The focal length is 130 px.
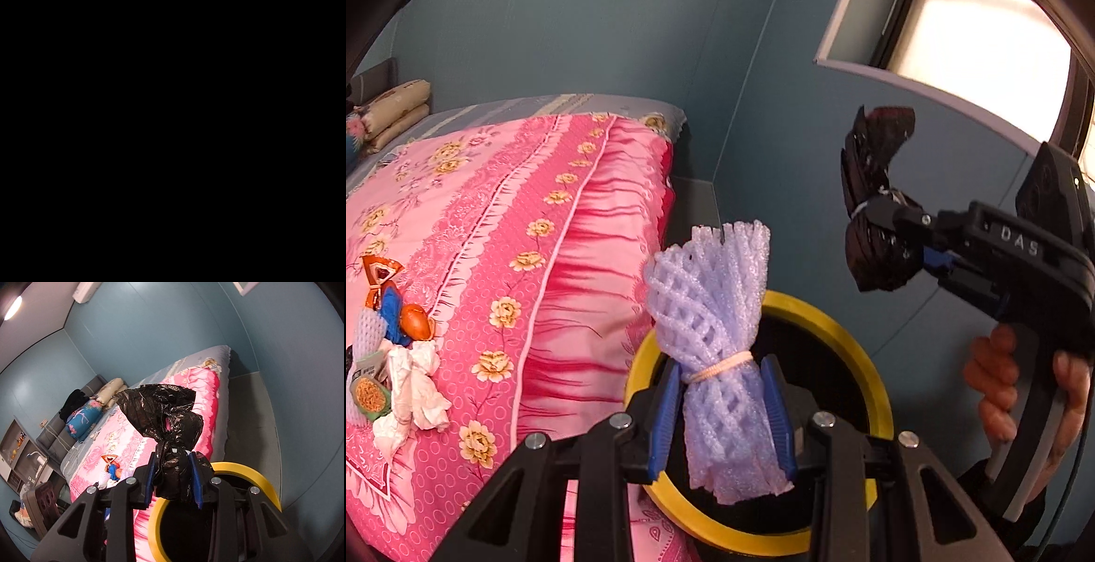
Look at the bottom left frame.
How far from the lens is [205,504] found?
0.062 m

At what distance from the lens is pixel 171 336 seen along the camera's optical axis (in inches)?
54.60

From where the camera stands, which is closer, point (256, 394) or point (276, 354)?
point (276, 354)

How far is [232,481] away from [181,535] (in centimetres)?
20.5

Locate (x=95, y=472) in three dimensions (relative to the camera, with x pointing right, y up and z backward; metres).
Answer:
(-0.504, -0.327, -0.712)

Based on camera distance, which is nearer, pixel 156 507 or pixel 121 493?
pixel 121 493

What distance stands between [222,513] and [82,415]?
1.914 meters

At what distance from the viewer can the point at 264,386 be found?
3.503 feet

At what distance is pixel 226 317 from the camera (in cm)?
99.1

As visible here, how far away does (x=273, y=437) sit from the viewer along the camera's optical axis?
704 mm

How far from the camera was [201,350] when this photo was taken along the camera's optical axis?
1404 mm

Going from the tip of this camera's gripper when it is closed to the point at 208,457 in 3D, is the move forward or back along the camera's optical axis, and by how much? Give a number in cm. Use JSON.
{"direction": "forward", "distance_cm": 29.2}

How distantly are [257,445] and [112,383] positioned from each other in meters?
2.183

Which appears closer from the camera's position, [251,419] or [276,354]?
[276,354]

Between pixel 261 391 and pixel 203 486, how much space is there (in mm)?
1343

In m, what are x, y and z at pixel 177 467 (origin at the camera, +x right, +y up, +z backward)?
(0.004, -0.036, -0.101)

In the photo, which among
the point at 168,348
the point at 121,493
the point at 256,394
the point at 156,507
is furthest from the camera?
the point at 168,348

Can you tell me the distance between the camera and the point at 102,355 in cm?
194.0

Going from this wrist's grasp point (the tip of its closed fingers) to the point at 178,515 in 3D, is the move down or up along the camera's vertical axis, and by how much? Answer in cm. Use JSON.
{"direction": "down", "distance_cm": 20.1}

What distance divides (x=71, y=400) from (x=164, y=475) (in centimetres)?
204.8

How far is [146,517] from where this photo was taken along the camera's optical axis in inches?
12.51

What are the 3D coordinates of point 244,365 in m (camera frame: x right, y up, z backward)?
(0.864, 0.676, -1.312)

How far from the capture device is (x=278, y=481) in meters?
0.502

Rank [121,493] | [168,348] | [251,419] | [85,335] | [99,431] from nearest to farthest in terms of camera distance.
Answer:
1. [121,493]
2. [251,419]
3. [99,431]
4. [168,348]
5. [85,335]

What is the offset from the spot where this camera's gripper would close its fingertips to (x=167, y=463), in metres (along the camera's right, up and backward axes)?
(-0.005, 0.003, 0.027)

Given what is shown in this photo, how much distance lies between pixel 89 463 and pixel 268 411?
150.5 cm

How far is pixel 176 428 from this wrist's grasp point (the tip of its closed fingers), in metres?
0.033
